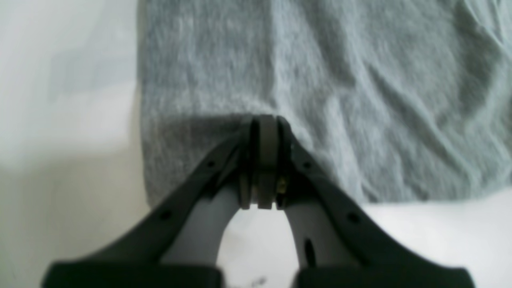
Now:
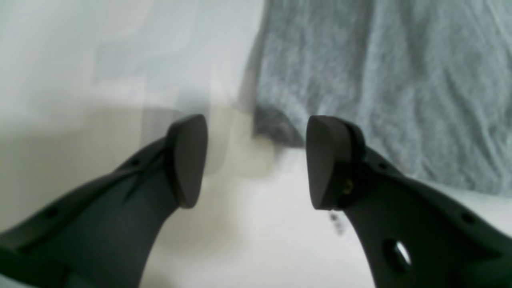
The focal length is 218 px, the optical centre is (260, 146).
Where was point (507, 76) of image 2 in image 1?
[449, 53]
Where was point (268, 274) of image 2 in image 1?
out of view
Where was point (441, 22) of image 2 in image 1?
[358, 10]
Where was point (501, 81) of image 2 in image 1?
[443, 61]
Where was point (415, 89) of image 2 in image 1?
[340, 98]
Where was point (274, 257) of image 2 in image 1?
out of view
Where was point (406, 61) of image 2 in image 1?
[321, 67]
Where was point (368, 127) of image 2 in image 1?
hidden
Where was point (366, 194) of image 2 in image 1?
on the gripper
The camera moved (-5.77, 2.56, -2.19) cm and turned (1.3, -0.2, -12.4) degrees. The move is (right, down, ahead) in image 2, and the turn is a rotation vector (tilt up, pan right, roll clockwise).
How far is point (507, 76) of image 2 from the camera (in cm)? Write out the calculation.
Match in image 1: (449, 53)
Lens distortion: too large to triangulate
Estimated depth ≈ 17.2 cm
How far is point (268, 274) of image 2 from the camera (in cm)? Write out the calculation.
Match in image 1: out of view, so can't triangulate
Estimated depth ≈ 11.7 cm
